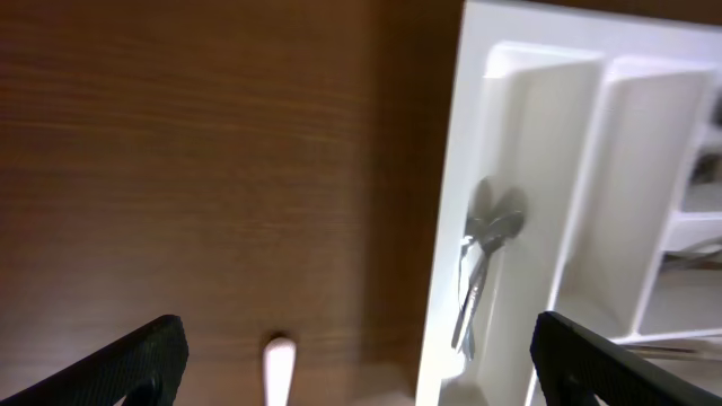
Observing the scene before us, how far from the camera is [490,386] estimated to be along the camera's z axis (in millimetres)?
298

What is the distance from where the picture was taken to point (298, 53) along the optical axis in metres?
0.217

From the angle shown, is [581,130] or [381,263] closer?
[581,130]

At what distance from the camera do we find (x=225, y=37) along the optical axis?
0.206 metres

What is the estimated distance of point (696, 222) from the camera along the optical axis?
1.044ft

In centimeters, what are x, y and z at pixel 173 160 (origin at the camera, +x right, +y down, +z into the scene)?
(-11.4, -2.6, 22.0)

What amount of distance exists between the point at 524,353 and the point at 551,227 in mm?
98

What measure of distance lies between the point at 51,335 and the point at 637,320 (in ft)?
1.340

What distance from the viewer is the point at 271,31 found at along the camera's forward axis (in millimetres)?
210

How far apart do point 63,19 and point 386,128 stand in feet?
0.605

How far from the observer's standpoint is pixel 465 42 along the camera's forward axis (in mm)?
187

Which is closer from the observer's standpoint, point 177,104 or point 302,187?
point 177,104

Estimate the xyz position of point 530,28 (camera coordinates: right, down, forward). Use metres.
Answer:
(0.089, -0.092, 0.192)

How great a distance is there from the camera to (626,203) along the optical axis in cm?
26.5

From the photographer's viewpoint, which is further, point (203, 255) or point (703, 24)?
point (703, 24)

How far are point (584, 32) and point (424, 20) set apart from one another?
90 mm

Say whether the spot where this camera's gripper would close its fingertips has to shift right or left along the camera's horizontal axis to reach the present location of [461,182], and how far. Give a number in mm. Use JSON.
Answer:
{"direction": "right", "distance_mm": 58}

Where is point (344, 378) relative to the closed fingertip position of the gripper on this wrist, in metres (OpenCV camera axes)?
(-0.013, 0.106, 0.197)

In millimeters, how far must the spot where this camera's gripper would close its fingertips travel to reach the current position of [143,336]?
49

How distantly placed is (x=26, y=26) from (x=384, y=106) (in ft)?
0.638

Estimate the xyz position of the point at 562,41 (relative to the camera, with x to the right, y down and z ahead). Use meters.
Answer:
(0.109, -0.089, 0.198)

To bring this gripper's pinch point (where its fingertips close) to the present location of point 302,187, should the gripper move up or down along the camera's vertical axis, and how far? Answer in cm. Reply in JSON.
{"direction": "up", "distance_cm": 4.4}

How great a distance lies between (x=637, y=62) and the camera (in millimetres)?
218

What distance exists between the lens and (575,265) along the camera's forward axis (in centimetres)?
30.0

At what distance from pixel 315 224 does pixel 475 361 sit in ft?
0.602
